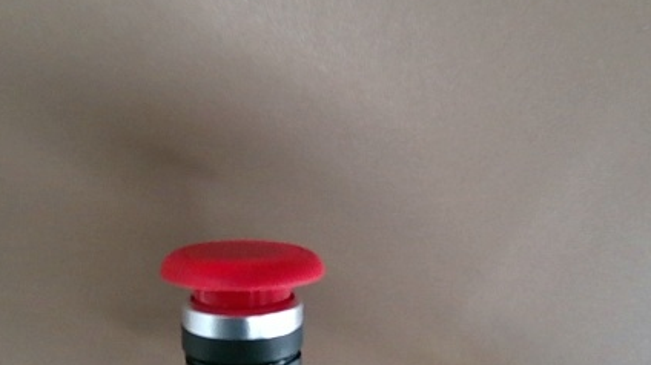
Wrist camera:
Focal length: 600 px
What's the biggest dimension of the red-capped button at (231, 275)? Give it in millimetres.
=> It measures roughly 37 millimetres.
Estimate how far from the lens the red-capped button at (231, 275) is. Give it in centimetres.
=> It's roughly 13.0 centimetres from the lens.
